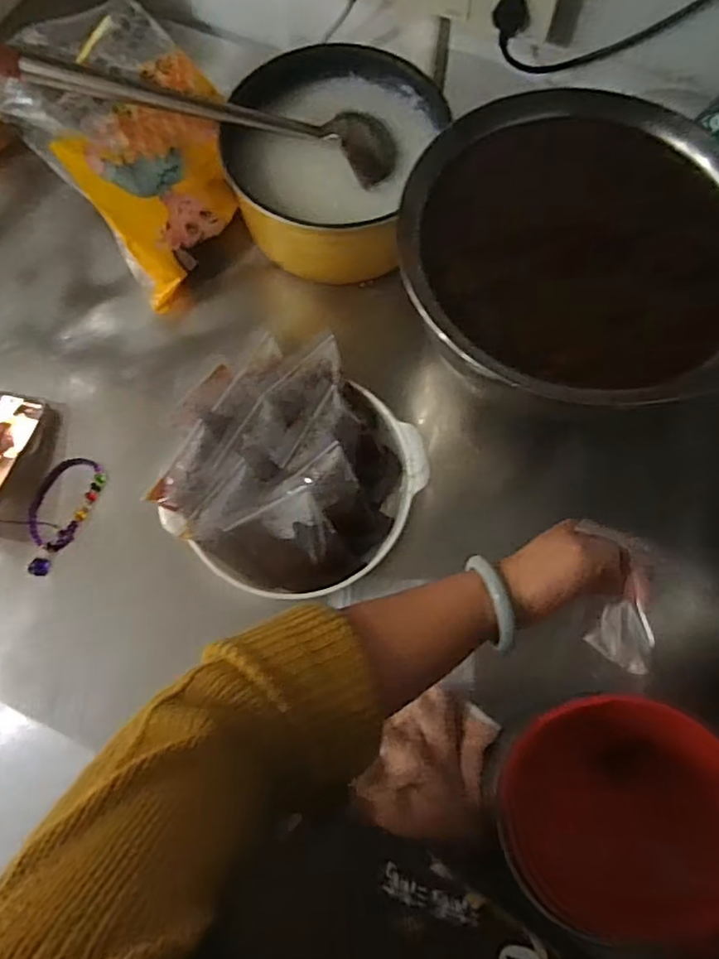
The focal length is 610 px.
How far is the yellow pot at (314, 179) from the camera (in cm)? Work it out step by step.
Edge pixels: (334, 42), (334, 285)
Actual span ≈ 25.9 cm
Span in the image = 285 - 42 = 243 px
Distance = focal length × actual span / span in the image = 610 × 25.9 / 243 = 65.0 cm
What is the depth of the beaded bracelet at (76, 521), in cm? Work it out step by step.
Edge pixels: (95, 461), (29, 574)
Actual span ≈ 12.7 cm
Span in the image = √((95 - 29)² + (574 - 461)²) = 131 px
Distance = focal length × actual span / span in the image = 610 × 12.7 / 131 = 59.1 cm
